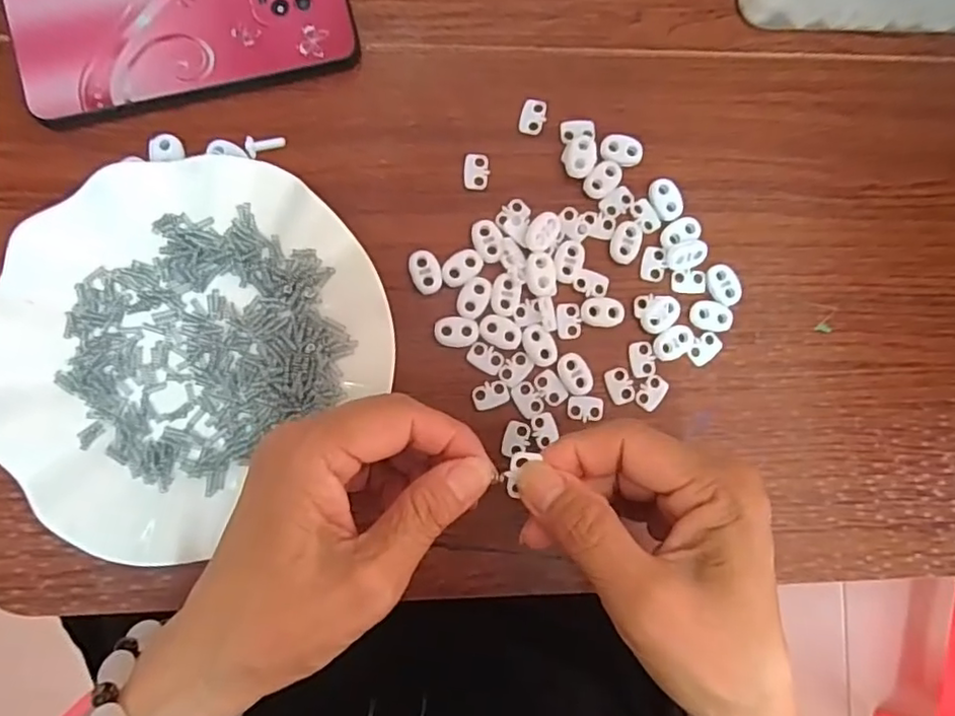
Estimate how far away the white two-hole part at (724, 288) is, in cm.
32.9
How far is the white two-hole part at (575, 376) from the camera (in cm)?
32.0
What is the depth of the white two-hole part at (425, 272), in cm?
31.6
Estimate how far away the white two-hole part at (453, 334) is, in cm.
31.6
